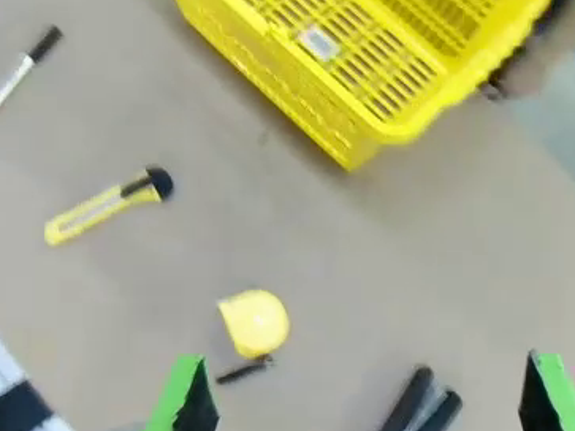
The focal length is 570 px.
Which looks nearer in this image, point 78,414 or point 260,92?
point 78,414

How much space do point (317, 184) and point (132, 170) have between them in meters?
0.200

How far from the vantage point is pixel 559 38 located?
749 millimetres

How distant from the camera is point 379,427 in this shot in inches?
21.23

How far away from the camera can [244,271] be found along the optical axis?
577 mm

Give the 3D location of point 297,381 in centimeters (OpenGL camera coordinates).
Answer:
(0.7, -16.3, -55.0)

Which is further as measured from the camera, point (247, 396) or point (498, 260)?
point (498, 260)

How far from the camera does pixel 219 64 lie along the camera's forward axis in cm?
64.1

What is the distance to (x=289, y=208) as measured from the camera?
0.600 metres

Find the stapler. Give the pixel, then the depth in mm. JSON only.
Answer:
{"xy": [411, 425], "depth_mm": 521}

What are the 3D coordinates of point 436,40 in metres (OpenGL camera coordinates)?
(0.174, 0.208, -0.641)

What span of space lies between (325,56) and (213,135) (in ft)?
0.527

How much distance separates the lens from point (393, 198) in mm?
610

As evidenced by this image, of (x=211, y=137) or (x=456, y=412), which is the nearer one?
(x=456, y=412)

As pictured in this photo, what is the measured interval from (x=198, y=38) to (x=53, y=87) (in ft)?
0.595

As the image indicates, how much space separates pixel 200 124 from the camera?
619 millimetres

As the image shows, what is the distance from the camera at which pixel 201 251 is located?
0.581 metres

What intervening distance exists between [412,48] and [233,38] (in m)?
0.233
